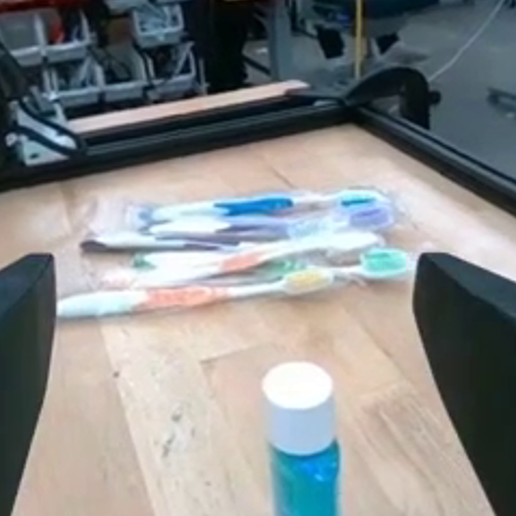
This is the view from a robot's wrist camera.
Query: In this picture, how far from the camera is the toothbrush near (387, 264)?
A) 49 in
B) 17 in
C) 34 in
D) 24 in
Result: B
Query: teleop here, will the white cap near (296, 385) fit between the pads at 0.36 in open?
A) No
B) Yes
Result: A
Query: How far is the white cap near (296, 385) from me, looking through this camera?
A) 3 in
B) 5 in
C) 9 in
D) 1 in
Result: C
